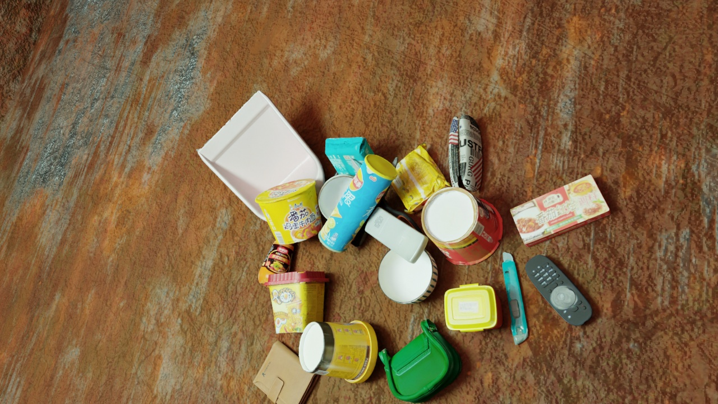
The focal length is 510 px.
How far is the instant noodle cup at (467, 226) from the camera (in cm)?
96.2
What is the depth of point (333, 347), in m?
0.928
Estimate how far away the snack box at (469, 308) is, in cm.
91.0
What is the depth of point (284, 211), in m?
1.078
